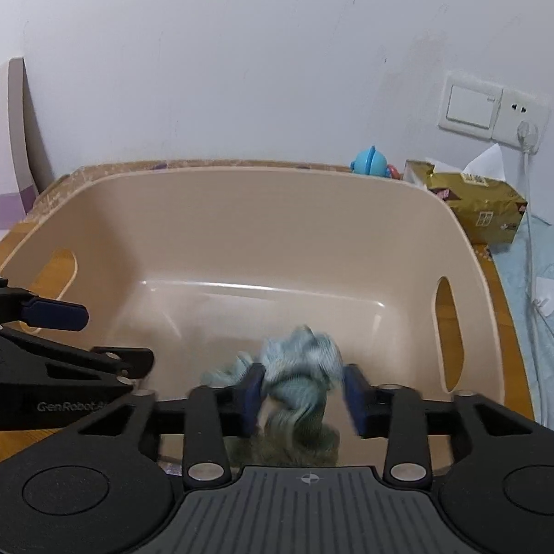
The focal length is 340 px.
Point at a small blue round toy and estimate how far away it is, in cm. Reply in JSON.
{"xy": [372, 161], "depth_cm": 39.8}
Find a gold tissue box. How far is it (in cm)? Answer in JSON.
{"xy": [473, 200], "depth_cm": 33.5}
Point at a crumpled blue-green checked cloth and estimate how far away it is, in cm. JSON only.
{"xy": [299, 360], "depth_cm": 13.3}
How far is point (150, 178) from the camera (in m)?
0.249
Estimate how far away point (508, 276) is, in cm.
39.7
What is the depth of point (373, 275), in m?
0.287
